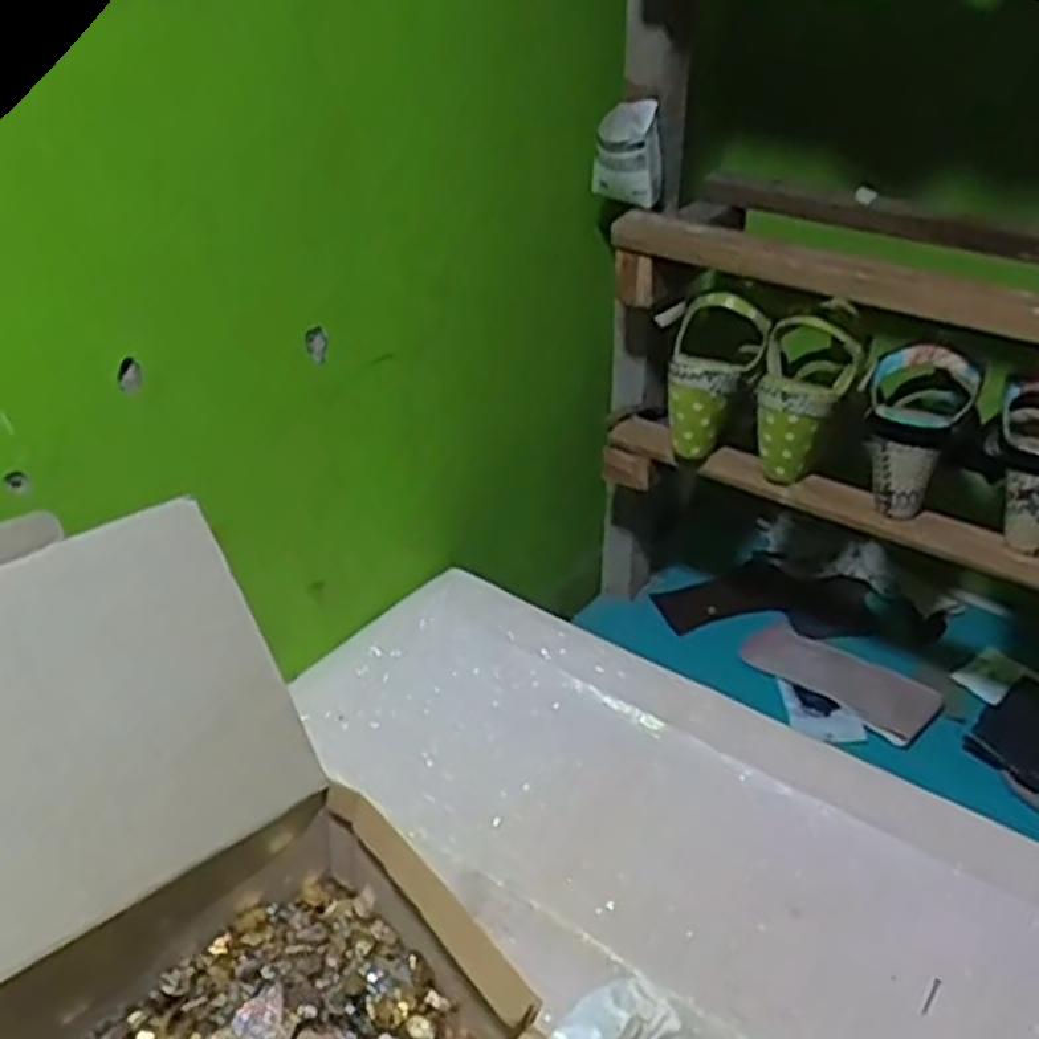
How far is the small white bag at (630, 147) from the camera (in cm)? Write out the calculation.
Edges: (650, 97), (643, 210)
True size across the view ≈ 9.3 cm
Size in the image = √((650 - 643)² + (210 - 97)²) = 113 px
Focal length ≈ 1040 px
Distance = focal length × true size / size in the image = 1040 × 9.3 / 113 = 85.6 cm
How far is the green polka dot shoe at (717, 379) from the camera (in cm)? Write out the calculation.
Edges: (736, 293), (683, 462)
True size across the view ≈ 15.2 cm
Size in the image = √((736 - 683)² + (462 - 293)²) = 177 px
Distance = focal length × true size / size in the image = 1040 × 15.2 / 177 = 89.3 cm
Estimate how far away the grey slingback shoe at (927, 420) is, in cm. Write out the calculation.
Edges: (957, 350), (876, 508)
True size across the view ≈ 14.1 cm
Size in the image = √((957 - 876)² + (508 - 350)²) = 178 px
Distance = focal length × true size / size in the image = 1040 × 14.1 / 178 = 82.4 cm
